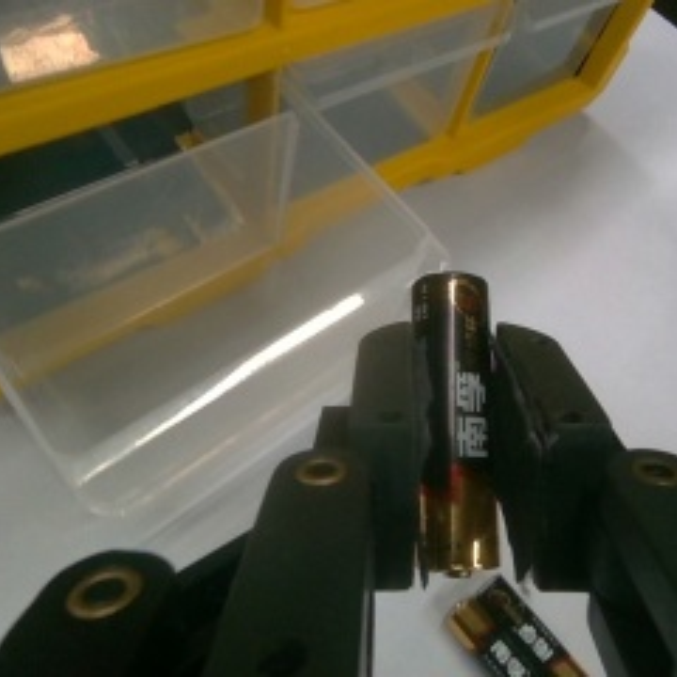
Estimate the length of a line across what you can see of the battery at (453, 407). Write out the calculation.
Real size ~ 4.5 cm
Edges: (449, 272), (460, 576)
Size in pixels = sqrt((460 - 449)**2 + (576 - 272)**2) = 304 px
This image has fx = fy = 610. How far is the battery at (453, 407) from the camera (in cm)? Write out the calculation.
Depth = focal length * real size / size in pixels = 610 * 4.5 / 304 = 9.0 cm
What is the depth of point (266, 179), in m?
0.217
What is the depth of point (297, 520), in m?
0.062
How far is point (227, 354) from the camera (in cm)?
26.1
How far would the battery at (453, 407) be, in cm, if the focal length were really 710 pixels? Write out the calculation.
Depth = focal length * real size / size in pixels = 710 * 4.5 / 304 = 10.5 cm
